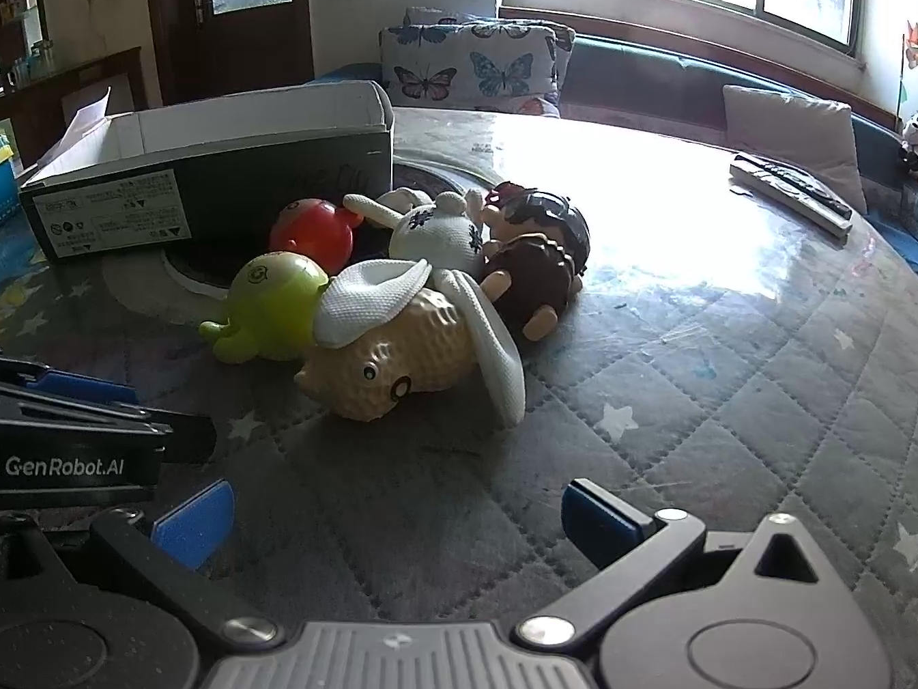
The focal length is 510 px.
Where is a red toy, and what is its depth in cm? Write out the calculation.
Location: (312, 227)
Endpoints: (278, 217), (352, 247)
Span in pixels = sqrt((352 - 278)**2 + (247 - 217)**2) = 80 px
Physical span ~ 4.5 cm
Depth = focal length * physical span / span in pixels = 510 * 4.5 / 80 = 28.7 cm
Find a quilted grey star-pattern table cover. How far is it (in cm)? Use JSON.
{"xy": [736, 365], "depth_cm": 22.1}
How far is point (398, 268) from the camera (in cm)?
21.0
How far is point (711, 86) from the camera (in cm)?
141.6
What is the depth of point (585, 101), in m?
1.590
